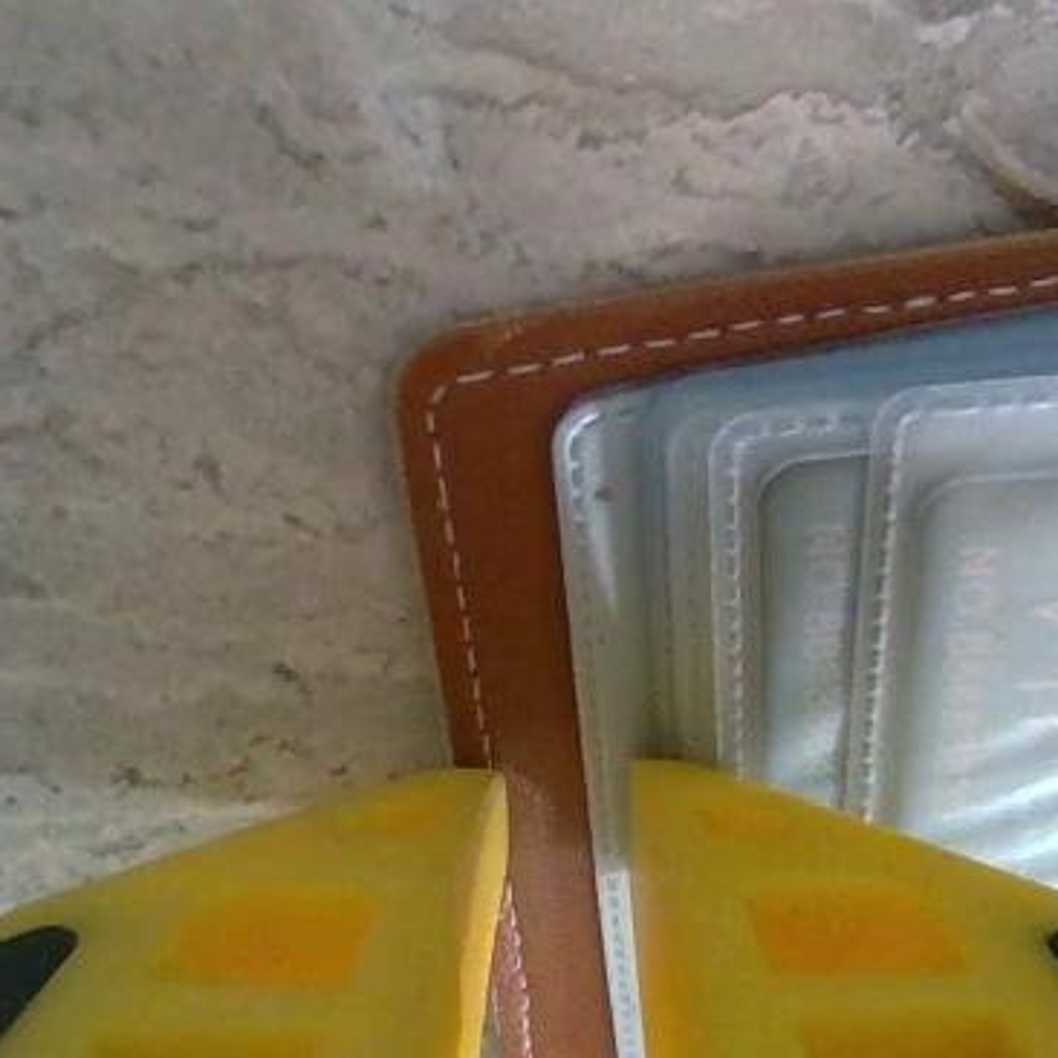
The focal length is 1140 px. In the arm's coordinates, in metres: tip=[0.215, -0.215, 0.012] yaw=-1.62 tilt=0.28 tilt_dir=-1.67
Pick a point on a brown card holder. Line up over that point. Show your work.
Brown card holder: pixel (484, 391)
Spot straight below the gripper: (556, 818)
Offset right in the image ~ -0.005 m
Offset up in the image ~ 0.040 m
Image right, in the arm's axes = (cos(yaw), sin(yaw)) = (cos(-1.62), sin(-1.62)) = (-0.049, -0.999)
Image up, in the arm's axes = (-sin(yaw), cos(yaw)) = (0.999, -0.049)
Move = offset right * image right + offset up * image up = -0.005 * (-0.049, -0.999) + 0.040 * (0.999, -0.049) = (0.040, 0.003) m
New position = tip + move = (0.215, -0.215) + (0.040, 0.003) = (0.255, -0.212) m
Length of the move = sqrt(0.040**2 + 0.003**2) = 0.040 m
Lined up to begin with (within 0.02 m)? 0.040 >= 0.02, so no
